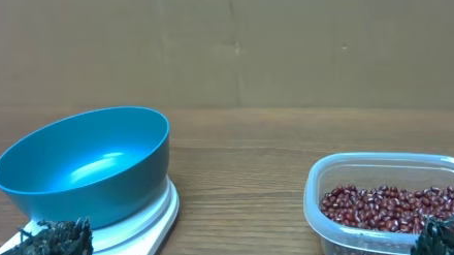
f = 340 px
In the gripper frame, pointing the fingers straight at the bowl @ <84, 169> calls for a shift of 20.8 centimetres to the left and 15.4 centimetres down.
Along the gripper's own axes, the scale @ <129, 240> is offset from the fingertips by 12.2 centimetres to the left, 16.8 centimetres down and 16.7 centimetres forward.
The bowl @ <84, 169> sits 37.0 centimetres from the gripper's fingertips.
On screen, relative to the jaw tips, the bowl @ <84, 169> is higher.
